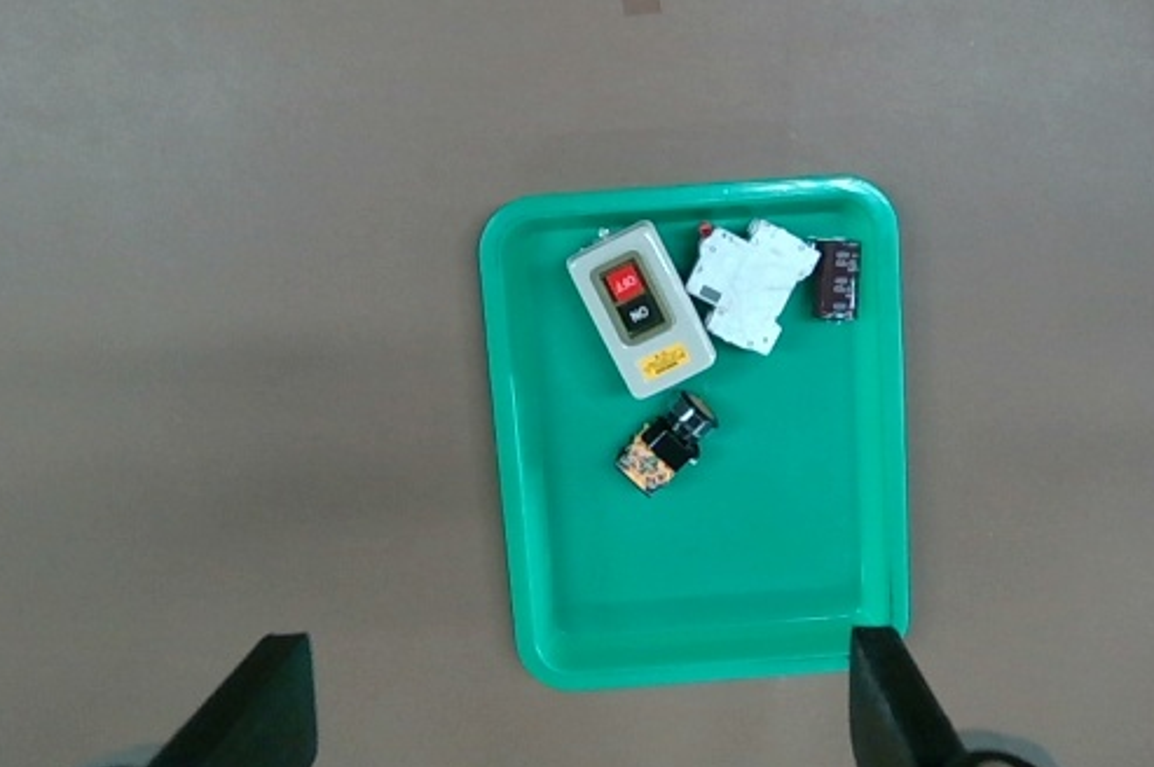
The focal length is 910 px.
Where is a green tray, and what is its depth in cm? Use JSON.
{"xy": [694, 634], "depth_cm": 62.6}
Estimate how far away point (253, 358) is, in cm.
60.3
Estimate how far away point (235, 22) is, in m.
0.570
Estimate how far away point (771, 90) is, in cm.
58.1
